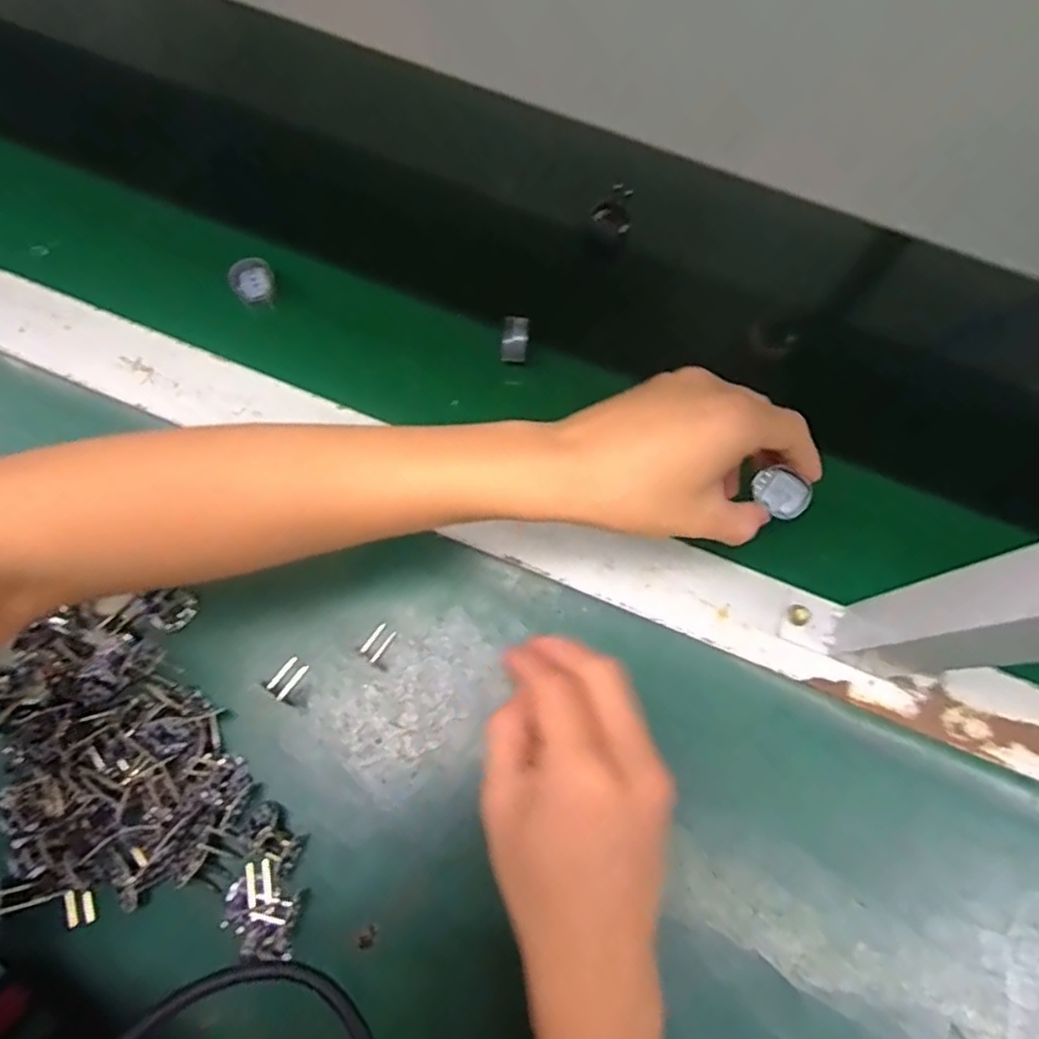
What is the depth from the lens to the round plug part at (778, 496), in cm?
33.9
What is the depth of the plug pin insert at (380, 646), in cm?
36.1
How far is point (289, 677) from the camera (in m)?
0.353
